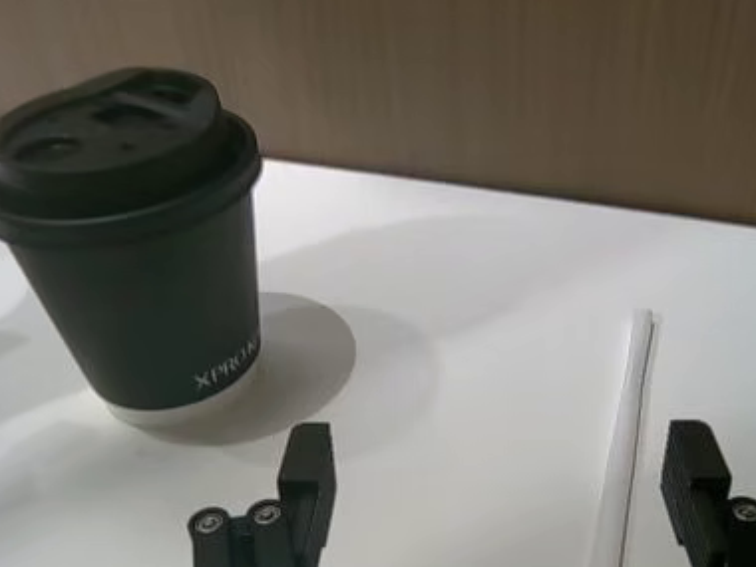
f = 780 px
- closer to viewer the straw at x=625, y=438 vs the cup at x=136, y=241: the cup
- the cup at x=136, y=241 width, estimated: 8.3 centimeters
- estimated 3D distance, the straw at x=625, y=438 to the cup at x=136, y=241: 18.1 centimeters
